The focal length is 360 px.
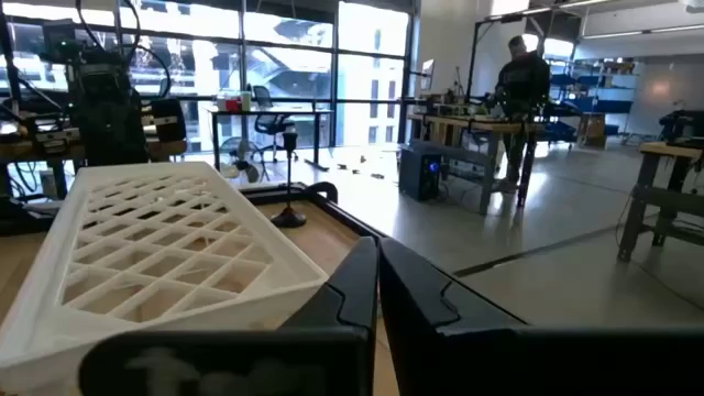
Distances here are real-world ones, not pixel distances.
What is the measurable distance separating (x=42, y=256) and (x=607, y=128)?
620.1 centimetres

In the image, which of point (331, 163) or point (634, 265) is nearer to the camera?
point (634, 265)

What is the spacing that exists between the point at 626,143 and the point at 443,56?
9.546 ft

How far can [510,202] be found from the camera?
3820 mm

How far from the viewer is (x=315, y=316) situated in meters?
0.063

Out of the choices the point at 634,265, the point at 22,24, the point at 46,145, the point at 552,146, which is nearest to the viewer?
the point at 46,145

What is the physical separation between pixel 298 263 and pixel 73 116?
0.460 metres

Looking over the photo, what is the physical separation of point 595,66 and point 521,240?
12.113 feet

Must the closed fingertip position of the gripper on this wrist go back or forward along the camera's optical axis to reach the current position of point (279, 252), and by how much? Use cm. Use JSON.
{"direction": "forward", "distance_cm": 10.6}

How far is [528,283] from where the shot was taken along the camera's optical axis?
226.4 cm

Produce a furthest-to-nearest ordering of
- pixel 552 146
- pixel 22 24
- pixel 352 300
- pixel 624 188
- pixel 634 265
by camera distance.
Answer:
pixel 552 146
pixel 624 188
pixel 22 24
pixel 634 265
pixel 352 300

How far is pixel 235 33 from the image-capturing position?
436.4cm

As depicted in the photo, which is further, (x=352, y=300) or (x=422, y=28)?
(x=422, y=28)

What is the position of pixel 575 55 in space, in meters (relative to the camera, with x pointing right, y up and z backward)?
(3.257, 2.040, -5.149)

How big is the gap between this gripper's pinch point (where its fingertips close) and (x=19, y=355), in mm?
139

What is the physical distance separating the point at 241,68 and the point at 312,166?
4.943ft

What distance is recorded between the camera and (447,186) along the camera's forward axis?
3.883 metres

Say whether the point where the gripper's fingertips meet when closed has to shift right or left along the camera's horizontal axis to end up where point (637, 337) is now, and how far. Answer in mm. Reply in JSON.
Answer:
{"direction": "right", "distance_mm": 18}

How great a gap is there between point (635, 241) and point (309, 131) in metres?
3.686

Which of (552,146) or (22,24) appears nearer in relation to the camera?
(22,24)

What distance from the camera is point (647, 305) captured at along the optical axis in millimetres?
2081

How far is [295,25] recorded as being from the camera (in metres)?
4.605

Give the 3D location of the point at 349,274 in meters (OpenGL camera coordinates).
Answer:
(0.000, -0.017, -0.081)

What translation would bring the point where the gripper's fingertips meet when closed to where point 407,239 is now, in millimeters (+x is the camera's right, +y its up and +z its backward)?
(440, -319, -2753)

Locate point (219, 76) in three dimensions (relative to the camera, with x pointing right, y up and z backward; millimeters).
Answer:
(-1615, 1479, -4412)

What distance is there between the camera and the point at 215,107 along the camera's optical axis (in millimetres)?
4361

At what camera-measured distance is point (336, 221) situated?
70.4 centimetres
